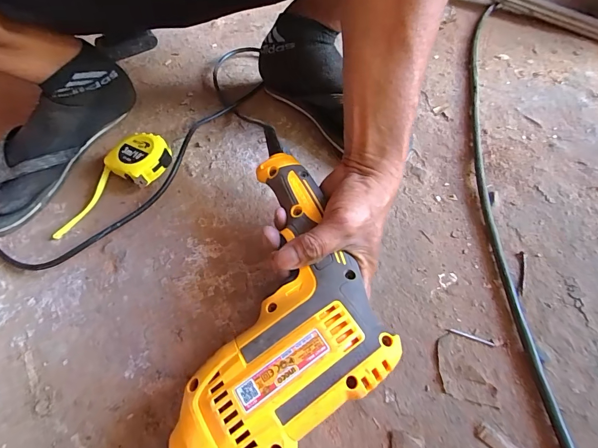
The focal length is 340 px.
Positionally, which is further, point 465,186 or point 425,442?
point 465,186

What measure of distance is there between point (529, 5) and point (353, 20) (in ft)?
1.721

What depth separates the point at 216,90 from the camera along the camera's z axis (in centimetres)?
51.1

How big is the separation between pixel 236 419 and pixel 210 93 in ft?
1.452

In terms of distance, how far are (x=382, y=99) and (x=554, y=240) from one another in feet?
0.763

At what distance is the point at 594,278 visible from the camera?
0.318 meters

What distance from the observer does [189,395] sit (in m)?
0.224

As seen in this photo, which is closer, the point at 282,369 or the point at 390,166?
the point at 282,369

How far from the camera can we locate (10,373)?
0.304 metres

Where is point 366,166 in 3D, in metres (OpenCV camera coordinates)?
(0.057, -0.048, 0.282)

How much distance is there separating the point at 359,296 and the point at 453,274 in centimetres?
12.5

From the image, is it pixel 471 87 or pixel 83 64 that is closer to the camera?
pixel 83 64

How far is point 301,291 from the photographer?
25.7 cm

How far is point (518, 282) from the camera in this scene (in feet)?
1.043

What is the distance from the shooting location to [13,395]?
0.293 m

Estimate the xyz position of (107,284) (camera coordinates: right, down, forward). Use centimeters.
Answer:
(-19.0, 6.0, 34.2)

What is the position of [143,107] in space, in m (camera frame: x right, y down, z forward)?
(-0.229, -0.173, 0.501)

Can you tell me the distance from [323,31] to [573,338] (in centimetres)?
39.5

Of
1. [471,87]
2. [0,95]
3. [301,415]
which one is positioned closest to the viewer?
[301,415]

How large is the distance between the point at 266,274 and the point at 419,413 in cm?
17.2

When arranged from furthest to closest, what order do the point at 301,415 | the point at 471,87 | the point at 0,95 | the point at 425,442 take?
the point at 0,95, the point at 471,87, the point at 425,442, the point at 301,415

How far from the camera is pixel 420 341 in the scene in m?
0.298

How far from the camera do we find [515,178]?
385 mm
